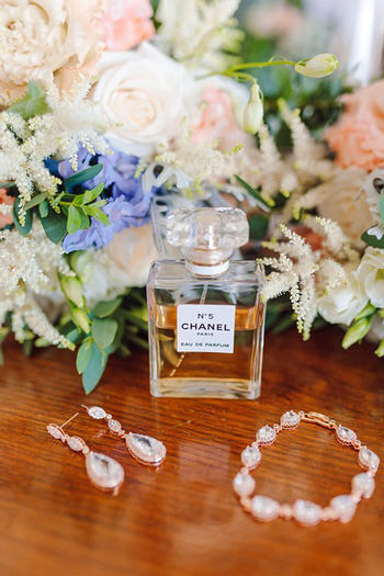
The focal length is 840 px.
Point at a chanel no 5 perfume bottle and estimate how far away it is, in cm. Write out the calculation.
Pixel: (206, 309)
Edges: (206, 209), (206, 395)
Apparent size = 395 − 209 = 186 px
Actual size ≈ 10.8 cm
Depth = focal length × actual size / apparent size = 840 × 10.8 / 186 = 48.8 cm
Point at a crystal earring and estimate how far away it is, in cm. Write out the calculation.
Pixel: (132, 439)
Edges: (81, 404), (162, 461)
Apparent size = √((162 − 81)² + (461 − 404)²) = 99 px
Actual size ≈ 5.4 cm
Depth = focal length × actual size / apparent size = 840 × 5.4 / 99 = 45.8 cm
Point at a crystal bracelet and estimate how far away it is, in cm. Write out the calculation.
Pixel: (305, 507)
Edges: (234, 480), (376, 471)
Apparent size = √((376 − 234)² + (480 − 471)²) = 142 px
Actual size ≈ 7.4 cm
Depth = focal length × actual size / apparent size = 840 × 7.4 / 142 = 43.8 cm
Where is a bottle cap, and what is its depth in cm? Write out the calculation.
Pixel: (207, 237)
Edges: (167, 237), (248, 236)
Apparent size = √((248 − 167)² + (237 − 236)²) = 81 px
Actual size ≈ 4.5 cm
Depth = focal length × actual size / apparent size = 840 × 4.5 / 81 = 46.7 cm
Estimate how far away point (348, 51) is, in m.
0.617
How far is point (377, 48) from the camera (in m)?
0.617
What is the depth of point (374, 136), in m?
0.508
